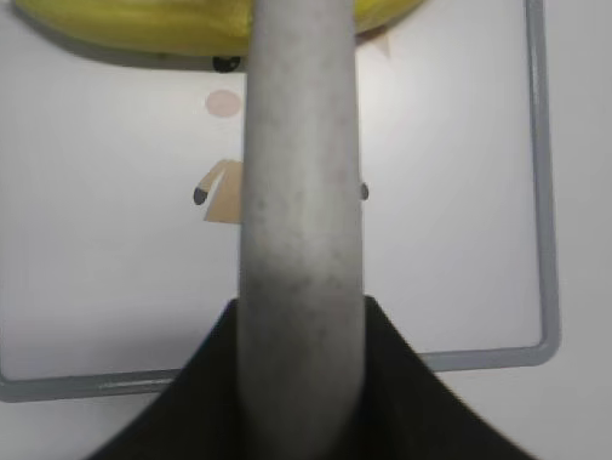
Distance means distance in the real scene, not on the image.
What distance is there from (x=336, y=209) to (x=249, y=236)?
0.046 feet

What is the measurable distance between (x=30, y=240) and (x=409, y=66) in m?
0.153

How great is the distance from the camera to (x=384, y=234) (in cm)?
22.6

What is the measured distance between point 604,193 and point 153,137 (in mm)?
176

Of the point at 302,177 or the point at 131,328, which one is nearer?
the point at 302,177

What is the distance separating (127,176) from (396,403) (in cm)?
16.3

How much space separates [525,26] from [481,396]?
145 mm

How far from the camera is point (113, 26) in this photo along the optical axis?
0.629 ft

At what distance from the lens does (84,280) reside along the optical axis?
8.54 inches

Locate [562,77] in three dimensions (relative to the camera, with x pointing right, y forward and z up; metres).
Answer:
(0.101, 0.234, 0.060)

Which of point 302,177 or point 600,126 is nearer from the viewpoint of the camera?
point 302,177

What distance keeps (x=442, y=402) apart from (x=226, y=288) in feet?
0.483

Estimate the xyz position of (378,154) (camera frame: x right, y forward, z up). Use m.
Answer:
(0.028, 0.225, 0.029)

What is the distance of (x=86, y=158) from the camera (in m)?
0.217

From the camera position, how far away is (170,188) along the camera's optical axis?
0.219m

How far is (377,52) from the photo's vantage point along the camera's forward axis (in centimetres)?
22.5

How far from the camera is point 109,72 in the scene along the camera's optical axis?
0.217 m

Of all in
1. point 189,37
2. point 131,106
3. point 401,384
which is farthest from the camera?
point 131,106

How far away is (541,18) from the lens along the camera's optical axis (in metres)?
0.230

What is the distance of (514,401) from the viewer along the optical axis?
23.4 centimetres

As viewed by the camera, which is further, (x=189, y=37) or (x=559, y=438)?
(x=559, y=438)

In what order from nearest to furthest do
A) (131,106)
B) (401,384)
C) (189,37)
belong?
(401,384) → (189,37) → (131,106)

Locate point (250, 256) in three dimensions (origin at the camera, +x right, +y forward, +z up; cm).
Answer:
(-0.9, 9.1, -0.4)
